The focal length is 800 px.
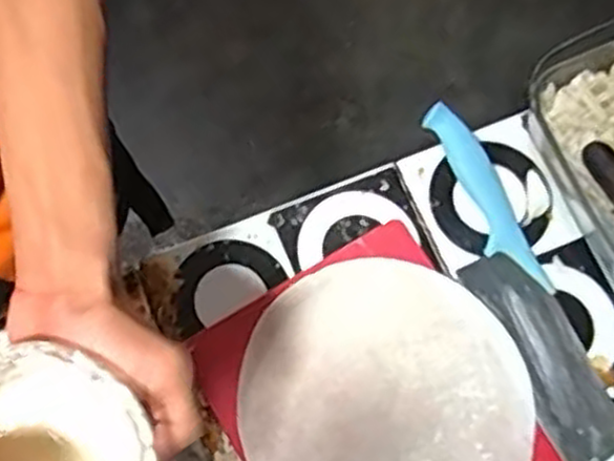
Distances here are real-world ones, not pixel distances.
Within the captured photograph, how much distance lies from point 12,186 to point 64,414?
114 millimetres

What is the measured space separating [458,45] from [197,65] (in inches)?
18.93

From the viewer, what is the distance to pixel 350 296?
1.835 feet

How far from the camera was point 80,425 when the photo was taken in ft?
1.179

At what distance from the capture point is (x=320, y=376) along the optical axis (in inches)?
21.38

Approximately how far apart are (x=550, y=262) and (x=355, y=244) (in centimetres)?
13.7

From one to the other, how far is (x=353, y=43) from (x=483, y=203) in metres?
0.982

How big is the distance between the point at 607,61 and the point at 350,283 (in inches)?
9.47

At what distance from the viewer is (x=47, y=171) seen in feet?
1.222

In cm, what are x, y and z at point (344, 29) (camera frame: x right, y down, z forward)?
(6.7, -37.7, 152.5)

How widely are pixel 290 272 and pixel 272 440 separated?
0.117 metres

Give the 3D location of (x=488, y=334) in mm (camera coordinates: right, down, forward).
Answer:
(121, 71, 563)

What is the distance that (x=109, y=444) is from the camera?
0.356 meters

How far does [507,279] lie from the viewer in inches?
22.79

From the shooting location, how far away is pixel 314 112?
57.45 inches

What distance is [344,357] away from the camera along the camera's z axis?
54.8cm

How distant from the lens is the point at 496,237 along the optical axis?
1.935ft

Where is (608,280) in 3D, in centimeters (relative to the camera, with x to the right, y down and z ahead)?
(20.6, 3.5, 59.0)
